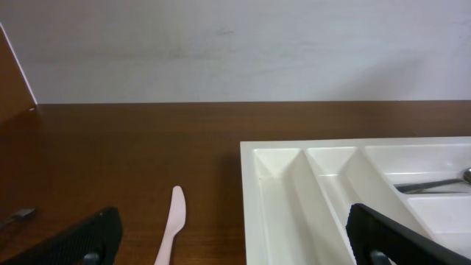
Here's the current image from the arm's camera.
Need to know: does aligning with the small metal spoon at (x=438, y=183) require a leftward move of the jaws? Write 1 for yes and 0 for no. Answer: 0
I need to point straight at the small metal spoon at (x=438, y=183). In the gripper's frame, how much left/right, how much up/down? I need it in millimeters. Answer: The gripper should go 301 millimeters to the right and 150 millimeters down.
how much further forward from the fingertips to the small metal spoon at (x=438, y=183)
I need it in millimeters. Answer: 213 millimeters more.
